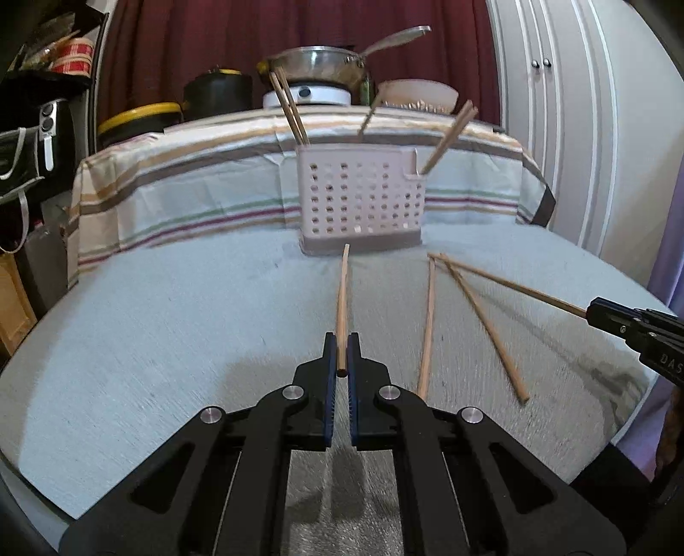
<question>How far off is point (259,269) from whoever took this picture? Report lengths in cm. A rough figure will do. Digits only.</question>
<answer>31</answer>
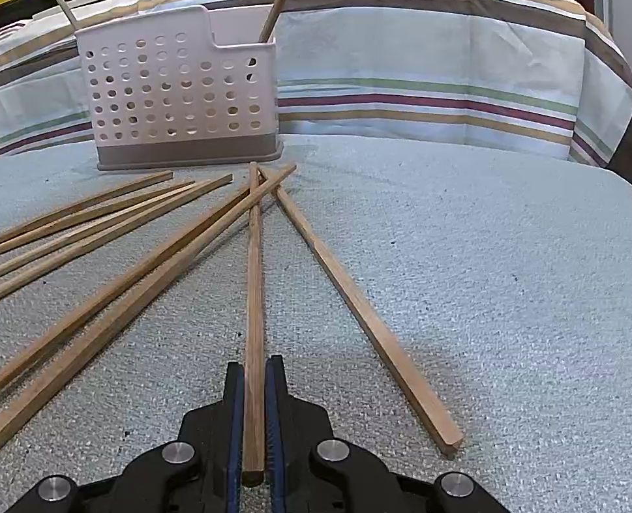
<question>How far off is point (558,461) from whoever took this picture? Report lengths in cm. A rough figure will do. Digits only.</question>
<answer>10</answer>
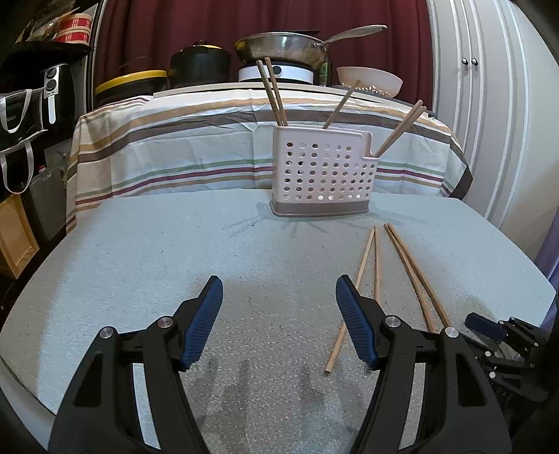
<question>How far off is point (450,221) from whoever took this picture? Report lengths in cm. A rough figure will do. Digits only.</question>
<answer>37</answer>
